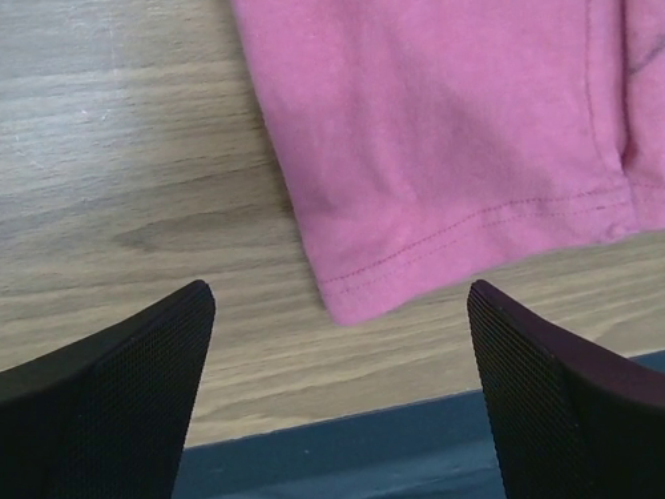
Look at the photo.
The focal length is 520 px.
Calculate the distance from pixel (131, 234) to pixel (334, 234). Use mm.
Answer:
70
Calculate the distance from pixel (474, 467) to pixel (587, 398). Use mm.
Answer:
248
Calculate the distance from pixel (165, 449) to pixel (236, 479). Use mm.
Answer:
160
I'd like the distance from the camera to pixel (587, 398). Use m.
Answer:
0.071
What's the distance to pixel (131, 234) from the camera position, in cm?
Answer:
18.2
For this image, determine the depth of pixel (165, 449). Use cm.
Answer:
11.8
